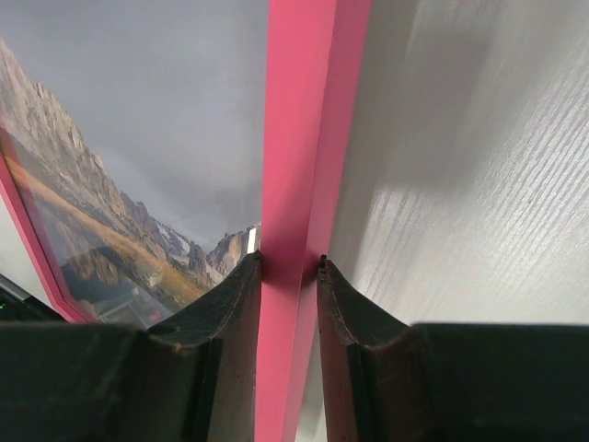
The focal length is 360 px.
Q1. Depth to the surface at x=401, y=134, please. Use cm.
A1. The camera is 14.8 cm from the surface at x=401, y=134.

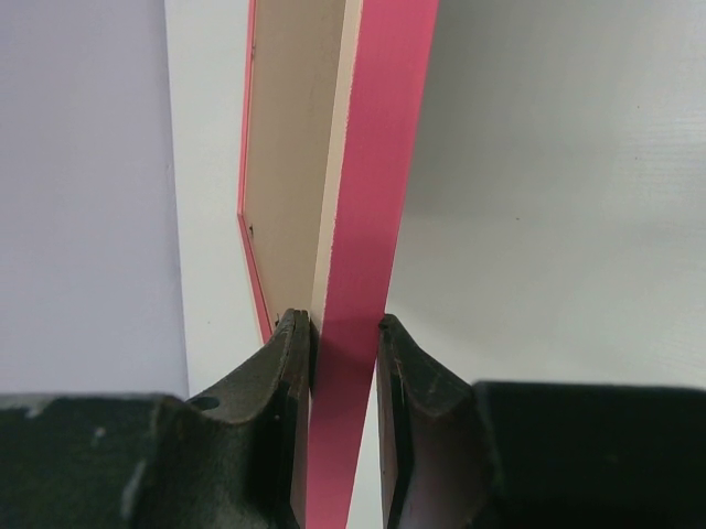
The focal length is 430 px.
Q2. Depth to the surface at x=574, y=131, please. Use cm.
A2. The camera is 29.5 cm from the surface at x=574, y=131.

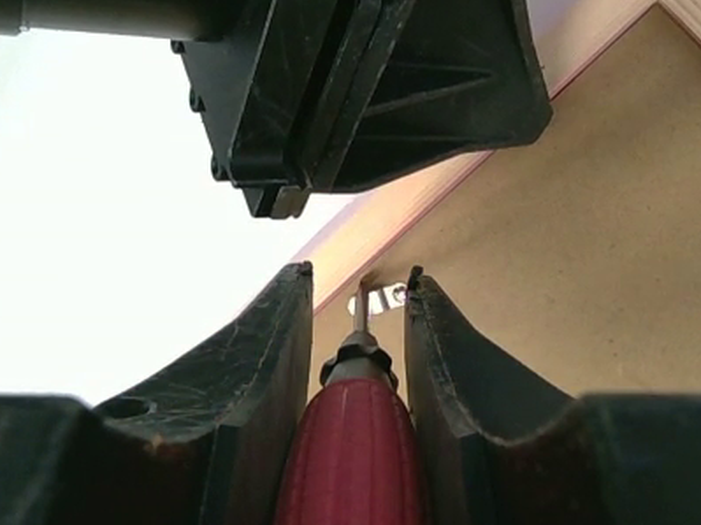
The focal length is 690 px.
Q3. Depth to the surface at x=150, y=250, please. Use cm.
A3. The camera is 28.3 cm from the surface at x=150, y=250.

